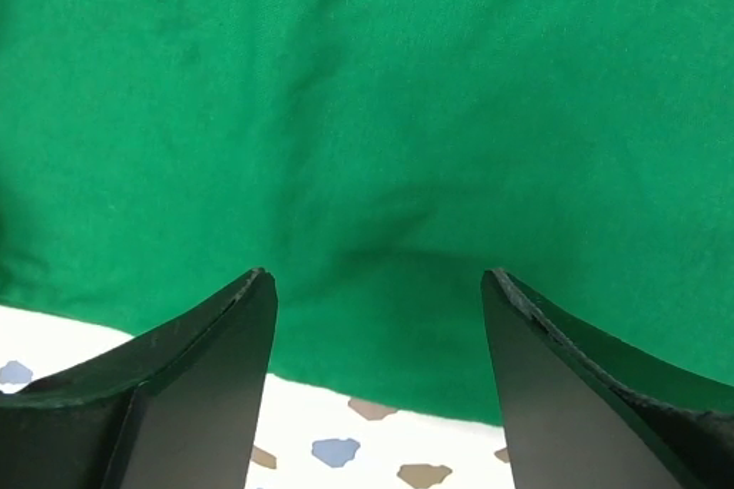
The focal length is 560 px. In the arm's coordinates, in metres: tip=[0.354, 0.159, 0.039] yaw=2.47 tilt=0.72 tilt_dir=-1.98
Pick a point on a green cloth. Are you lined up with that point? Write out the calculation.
Green cloth: pixel (378, 83)
Spot straight below the gripper: (397, 255)
Error right in the image ≈ -0.005 m
Error up in the image ≈ 0.052 m
Image right, in the arm's axes = (cos(yaw), sin(yaw)) = (cos(2.47), sin(2.47)) = (-0.783, 0.622)
Image up, in the arm's axes = (-sin(yaw), cos(yaw)) = (-0.622, -0.783)
Move = error right * image right + error up * image up = -0.005 * (-0.783, 0.622) + 0.052 * (-0.622, -0.783) = (-0.028, -0.044) m
New position = tip + move = (0.354, 0.159) + (-0.028, -0.044) = (0.326, 0.115) m
Distance to move = sqrt((-0.028)^2 + (-0.044)^2) = 0.052 m
Lined up (within 0.02 m)? 0.052 >= 0.02, so no
